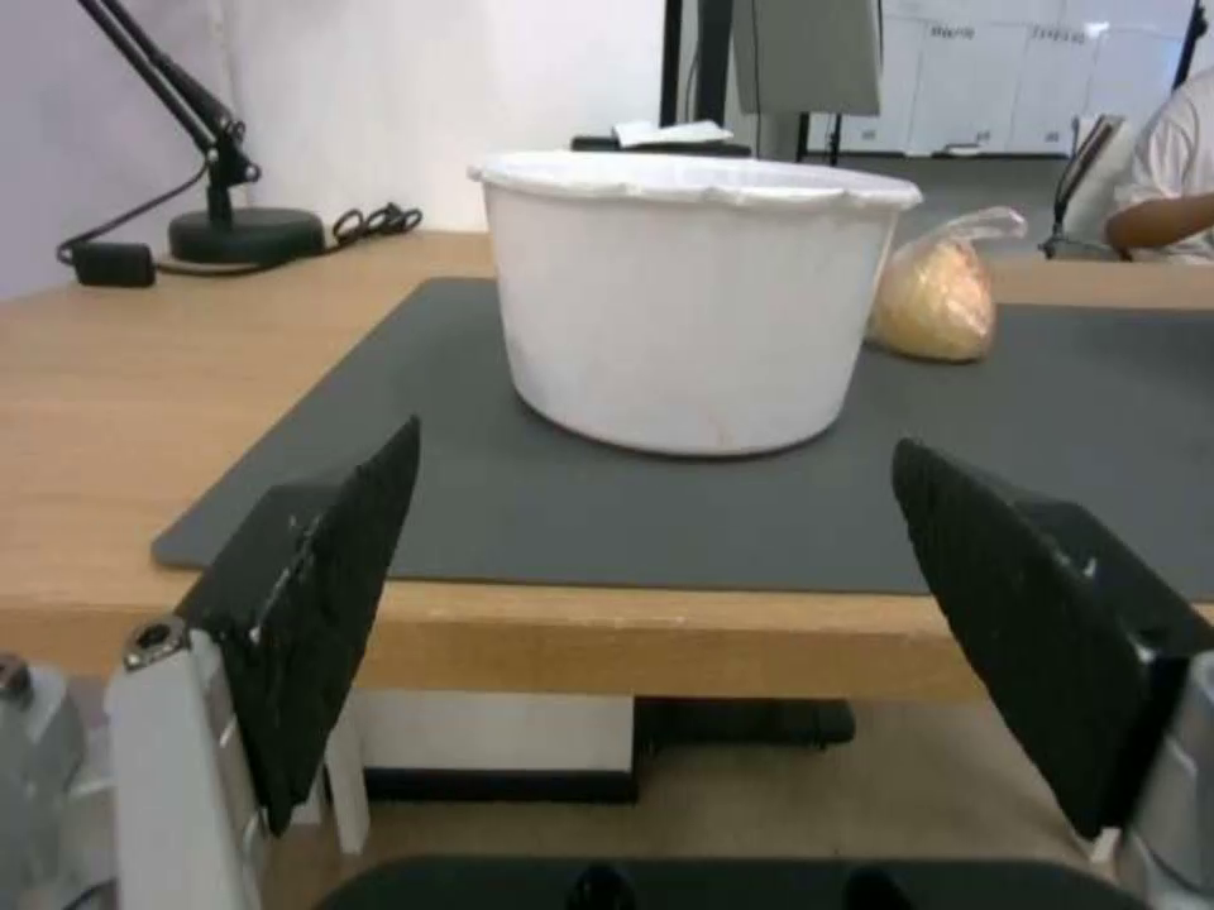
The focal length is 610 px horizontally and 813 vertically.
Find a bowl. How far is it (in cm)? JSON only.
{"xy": [697, 305], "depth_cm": 25.8}
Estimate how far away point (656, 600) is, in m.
0.228
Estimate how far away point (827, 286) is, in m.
0.272
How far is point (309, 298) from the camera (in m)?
0.516
